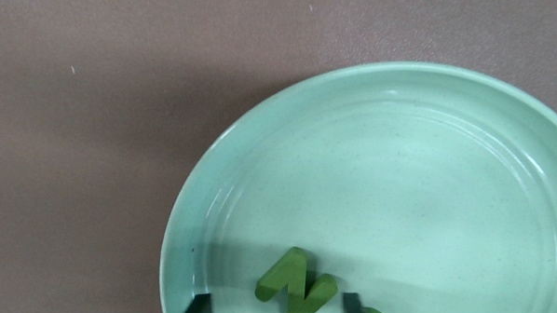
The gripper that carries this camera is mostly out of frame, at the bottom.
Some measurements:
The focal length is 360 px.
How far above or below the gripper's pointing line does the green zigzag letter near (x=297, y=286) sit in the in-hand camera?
Up by 0.007 m
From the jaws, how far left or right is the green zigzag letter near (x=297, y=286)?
Right by 0.010 m
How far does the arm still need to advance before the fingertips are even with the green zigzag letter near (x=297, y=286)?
0.009 m
